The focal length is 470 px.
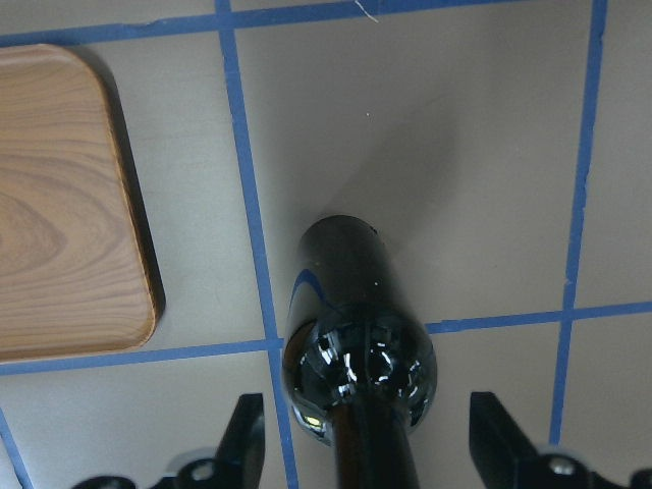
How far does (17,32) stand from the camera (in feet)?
0.98

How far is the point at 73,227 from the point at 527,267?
34.3 centimetres

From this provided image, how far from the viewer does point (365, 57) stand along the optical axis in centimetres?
31.2

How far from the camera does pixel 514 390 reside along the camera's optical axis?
16.15 inches

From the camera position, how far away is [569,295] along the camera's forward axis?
38.0 cm

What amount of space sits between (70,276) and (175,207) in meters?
0.10

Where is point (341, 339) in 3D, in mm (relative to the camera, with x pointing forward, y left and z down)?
(198, -5, 39)

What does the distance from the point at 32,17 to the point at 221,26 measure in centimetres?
11.9

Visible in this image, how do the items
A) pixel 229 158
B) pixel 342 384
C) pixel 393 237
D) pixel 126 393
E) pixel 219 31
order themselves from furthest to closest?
pixel 126 393, pixel 393 237, pixel 229 158, pixel 219 31, pixel 342 384

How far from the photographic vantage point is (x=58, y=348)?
1.243 feet

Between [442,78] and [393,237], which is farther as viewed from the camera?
[393,237]

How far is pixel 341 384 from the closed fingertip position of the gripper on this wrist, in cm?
3.0

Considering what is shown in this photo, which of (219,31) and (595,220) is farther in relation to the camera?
(595,220)

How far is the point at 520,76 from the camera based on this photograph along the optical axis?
0.32m

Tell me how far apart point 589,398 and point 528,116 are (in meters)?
0.26

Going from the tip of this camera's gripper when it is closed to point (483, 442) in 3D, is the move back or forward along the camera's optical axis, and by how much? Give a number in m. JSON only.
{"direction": "back", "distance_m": 0.021}

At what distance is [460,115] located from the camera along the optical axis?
32.7cm

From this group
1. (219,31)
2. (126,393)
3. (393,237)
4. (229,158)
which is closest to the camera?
(219,31)

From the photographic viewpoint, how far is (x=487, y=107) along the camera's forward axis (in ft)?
1.07

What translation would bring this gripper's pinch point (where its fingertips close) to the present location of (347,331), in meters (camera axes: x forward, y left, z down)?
(0.039, 0.004, -0.021)

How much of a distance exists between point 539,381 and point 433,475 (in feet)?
0.43

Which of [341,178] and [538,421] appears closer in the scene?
[341,178]

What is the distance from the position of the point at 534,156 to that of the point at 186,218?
0.839 feet

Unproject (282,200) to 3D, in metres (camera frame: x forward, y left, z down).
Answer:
(0.345, 0.034, -0.034)

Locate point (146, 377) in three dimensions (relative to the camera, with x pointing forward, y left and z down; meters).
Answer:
(0.393, 0.152, 0.109)

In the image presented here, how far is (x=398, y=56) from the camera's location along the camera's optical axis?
0.31 meters

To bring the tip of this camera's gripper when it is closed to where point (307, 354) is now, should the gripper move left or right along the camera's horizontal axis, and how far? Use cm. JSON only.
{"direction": "left", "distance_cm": 2.2}
